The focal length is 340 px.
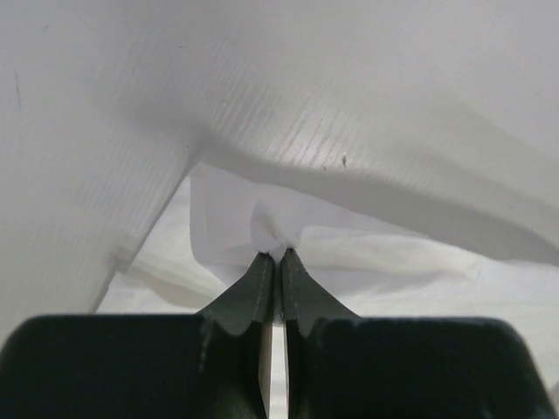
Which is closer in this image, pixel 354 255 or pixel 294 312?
pixel 294 312

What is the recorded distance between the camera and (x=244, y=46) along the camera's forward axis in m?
0.186

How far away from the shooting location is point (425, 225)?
24.0 centimetres

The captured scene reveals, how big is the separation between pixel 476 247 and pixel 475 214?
0.027m

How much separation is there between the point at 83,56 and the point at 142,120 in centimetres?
4.2

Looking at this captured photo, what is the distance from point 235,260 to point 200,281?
4.7 cm

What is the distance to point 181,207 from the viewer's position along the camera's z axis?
21.2 cm

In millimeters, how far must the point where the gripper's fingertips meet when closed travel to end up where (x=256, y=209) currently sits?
48

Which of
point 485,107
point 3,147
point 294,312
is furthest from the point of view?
point 485,107

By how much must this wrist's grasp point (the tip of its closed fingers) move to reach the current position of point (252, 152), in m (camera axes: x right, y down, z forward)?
(-0.016, -0.055, 0.057)

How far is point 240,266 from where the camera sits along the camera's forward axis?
19.9 cm

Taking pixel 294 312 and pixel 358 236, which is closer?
pixel 294 312

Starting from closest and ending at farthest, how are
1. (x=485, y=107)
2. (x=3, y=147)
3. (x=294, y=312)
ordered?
1. (x=294, y=312)
2. (x=3, y=147)
3. (x=485, y=107)

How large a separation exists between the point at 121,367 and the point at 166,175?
0.609 ft

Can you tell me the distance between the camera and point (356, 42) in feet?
0.632

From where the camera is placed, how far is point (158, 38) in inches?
7.07

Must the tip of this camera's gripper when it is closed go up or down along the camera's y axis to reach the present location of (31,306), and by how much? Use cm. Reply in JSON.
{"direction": "down", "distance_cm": 4.3}

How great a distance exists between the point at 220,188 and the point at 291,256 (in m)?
0.094

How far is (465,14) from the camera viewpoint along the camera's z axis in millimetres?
195

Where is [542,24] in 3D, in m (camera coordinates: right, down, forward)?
(0.156, -0.114, 0.203)

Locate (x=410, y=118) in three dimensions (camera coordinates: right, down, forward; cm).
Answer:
(8.0, -6.0, 21.2)

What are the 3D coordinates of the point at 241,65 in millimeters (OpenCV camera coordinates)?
(-22, -83, 189)

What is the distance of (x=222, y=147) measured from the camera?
0.203 m

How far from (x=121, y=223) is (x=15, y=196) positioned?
0.198ft

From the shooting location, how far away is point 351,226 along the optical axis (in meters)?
0.198

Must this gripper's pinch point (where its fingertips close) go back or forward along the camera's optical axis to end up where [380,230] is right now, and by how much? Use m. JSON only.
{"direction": "forward", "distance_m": 0.052}
